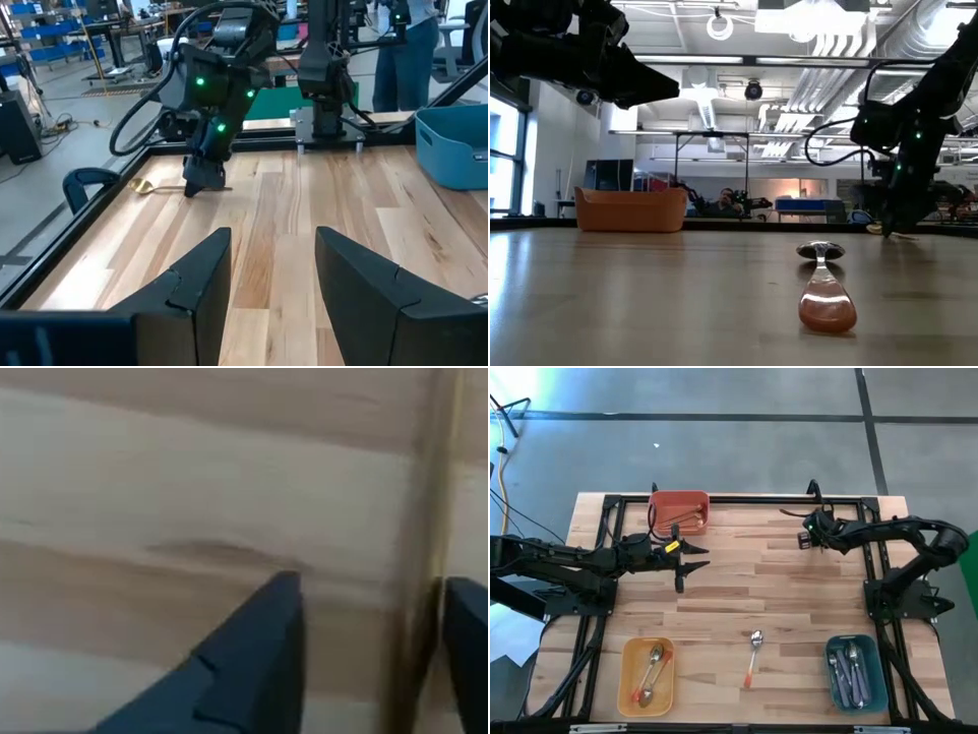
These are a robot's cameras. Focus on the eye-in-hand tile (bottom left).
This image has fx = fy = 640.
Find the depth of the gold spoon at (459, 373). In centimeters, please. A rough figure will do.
Approximately 11 cm.
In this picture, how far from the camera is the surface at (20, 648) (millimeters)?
The surface at (20, 648) sits about 111 mm away.
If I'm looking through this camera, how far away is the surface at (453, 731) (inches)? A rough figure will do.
Approximately 4 in.
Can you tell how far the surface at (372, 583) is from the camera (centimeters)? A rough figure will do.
It's roughly 11 cm from the lens.
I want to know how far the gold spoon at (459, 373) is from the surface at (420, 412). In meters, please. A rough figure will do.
About 0.01 m, straight-line.
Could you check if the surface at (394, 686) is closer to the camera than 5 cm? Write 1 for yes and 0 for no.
0
